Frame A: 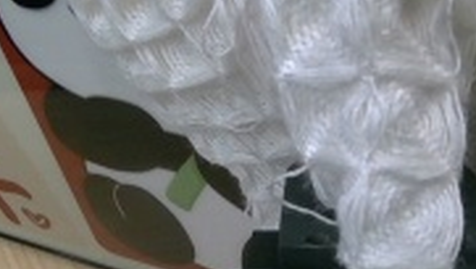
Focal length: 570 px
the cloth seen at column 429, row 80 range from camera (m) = 0.070
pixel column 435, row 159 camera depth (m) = 0.070
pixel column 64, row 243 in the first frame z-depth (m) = 0.228
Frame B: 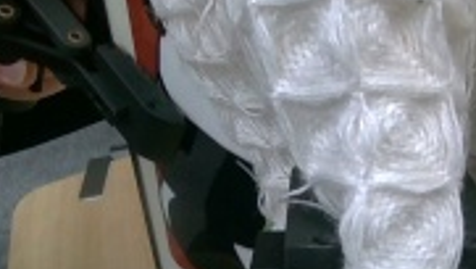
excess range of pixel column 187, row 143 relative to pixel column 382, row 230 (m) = 0.129
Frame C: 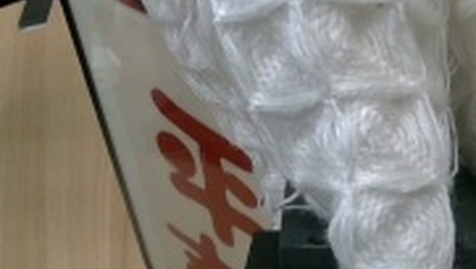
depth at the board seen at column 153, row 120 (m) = 0.175
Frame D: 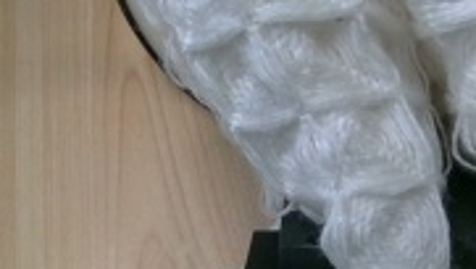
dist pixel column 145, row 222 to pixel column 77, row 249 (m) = 0.024
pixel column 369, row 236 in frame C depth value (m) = 0.070
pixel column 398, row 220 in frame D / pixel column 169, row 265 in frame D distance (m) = 0.105
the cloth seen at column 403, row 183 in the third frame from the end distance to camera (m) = 0.069
